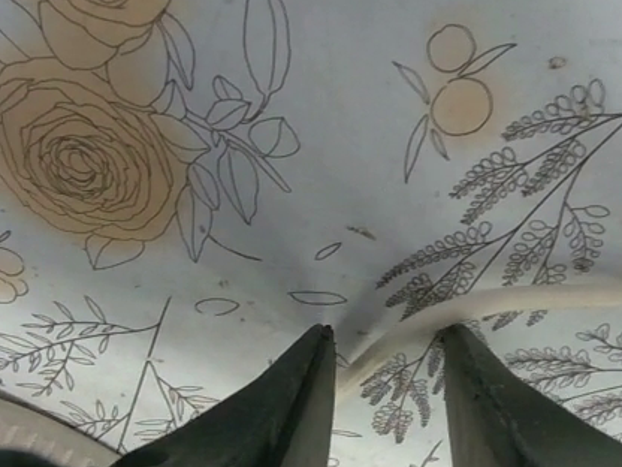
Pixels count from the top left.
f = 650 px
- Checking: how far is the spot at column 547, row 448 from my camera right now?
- Around 7.4 cm
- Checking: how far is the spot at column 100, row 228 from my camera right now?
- Around 14.9 cm
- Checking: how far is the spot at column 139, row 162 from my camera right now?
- Around 13.7 cm
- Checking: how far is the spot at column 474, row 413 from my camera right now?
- Around 8.9 cm
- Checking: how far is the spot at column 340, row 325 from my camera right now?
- Around 15.2 cm
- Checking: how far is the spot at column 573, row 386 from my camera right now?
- Around 14.9 cm
